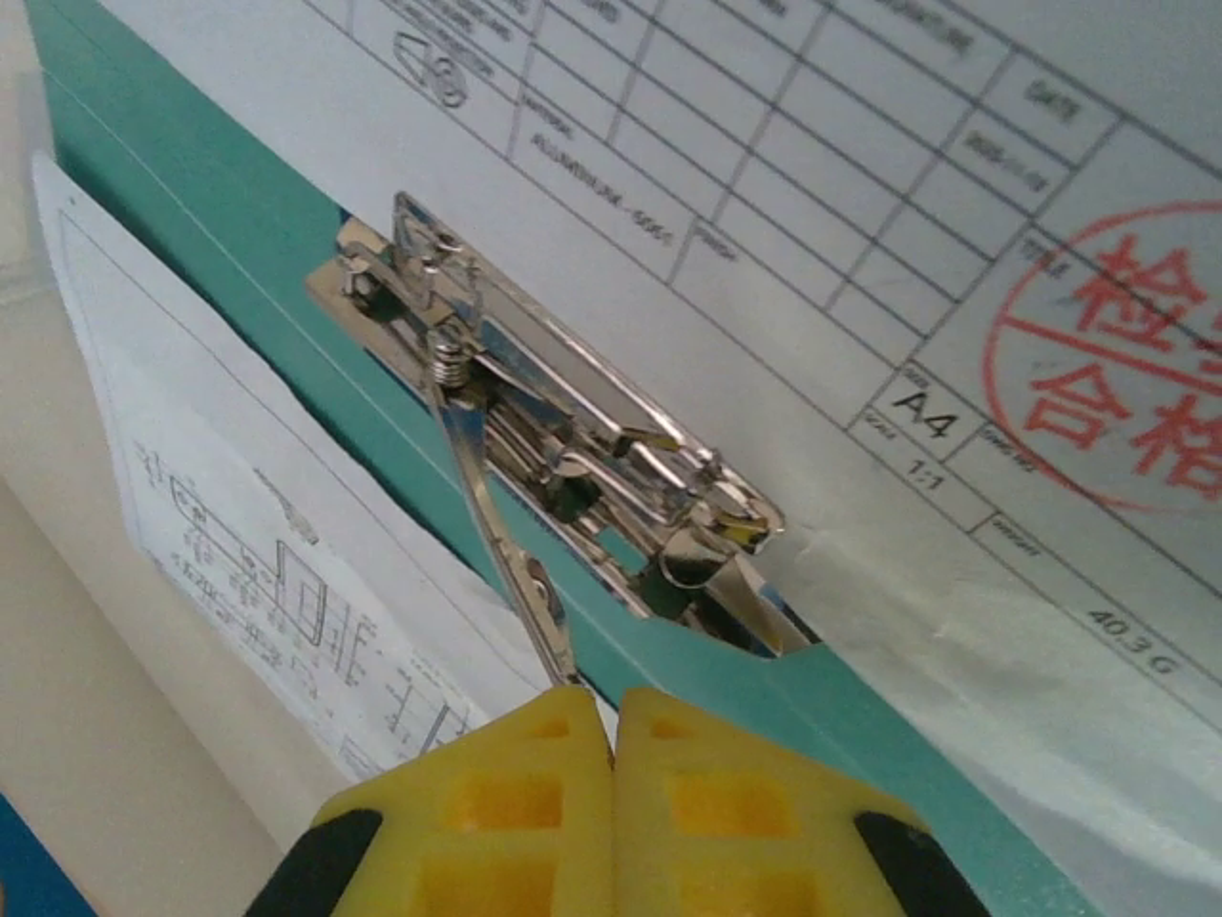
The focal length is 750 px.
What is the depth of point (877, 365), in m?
0.075
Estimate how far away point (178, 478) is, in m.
0.253
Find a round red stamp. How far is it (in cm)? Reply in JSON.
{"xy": [1104, 339], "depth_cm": 6.2}
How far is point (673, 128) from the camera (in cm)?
7.7
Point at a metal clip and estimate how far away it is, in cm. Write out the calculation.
Location: (531, 409)
Edge pixels: (427, 212), (683, 623)
Apparent size = sqrt((683 - 427)^2 + (623 - 212)^2) = 484 px
Real size ≈ 7.2 cm
Distance = focal length * real size / apparent size = 750 * 7.2 / 484 = 11.2 cm
